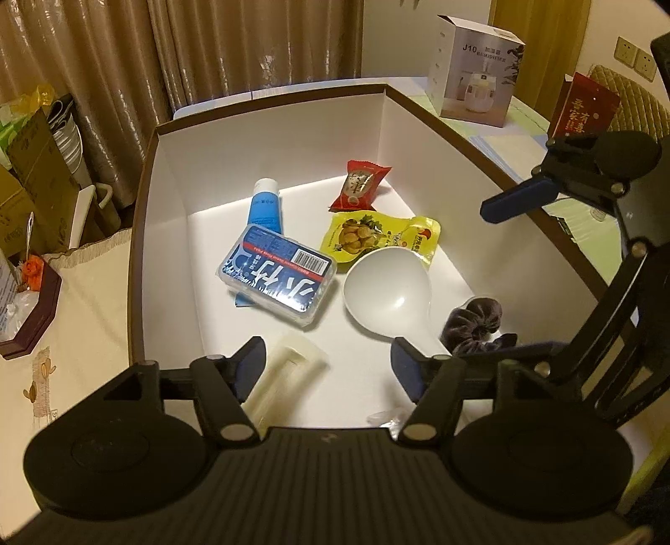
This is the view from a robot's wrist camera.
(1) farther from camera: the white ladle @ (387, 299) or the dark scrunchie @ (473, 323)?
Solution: the white ladle
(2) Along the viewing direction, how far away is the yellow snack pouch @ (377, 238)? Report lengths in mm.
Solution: 272 millimetres
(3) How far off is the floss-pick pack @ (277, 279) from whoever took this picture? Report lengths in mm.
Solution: 229 millimetres
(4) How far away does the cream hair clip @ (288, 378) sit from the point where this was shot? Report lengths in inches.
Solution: 8.6 inches
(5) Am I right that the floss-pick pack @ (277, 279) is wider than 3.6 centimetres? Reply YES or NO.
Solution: YES
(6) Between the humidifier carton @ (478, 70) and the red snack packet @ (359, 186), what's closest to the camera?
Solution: the red snack packet
